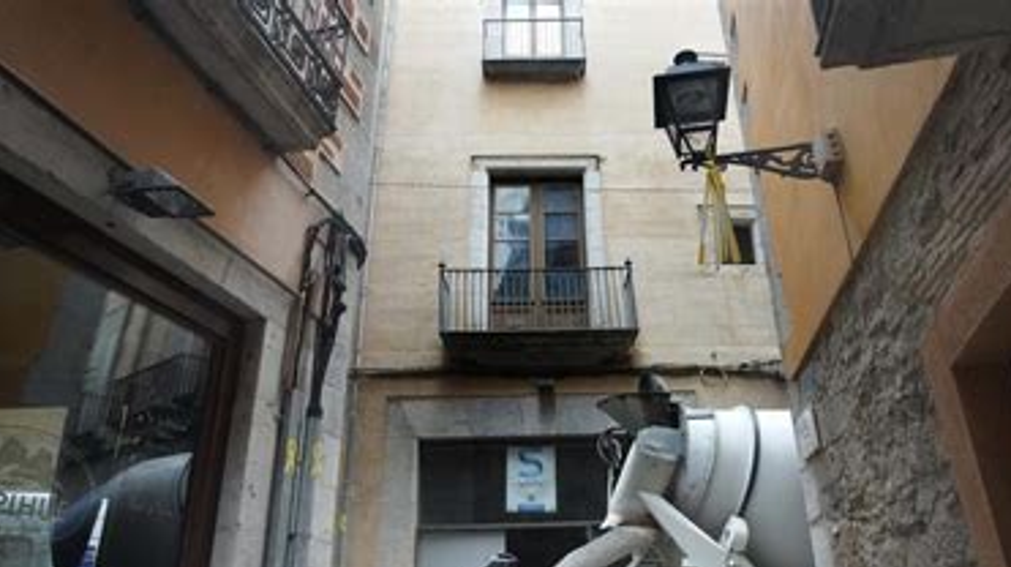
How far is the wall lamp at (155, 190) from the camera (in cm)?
223.6
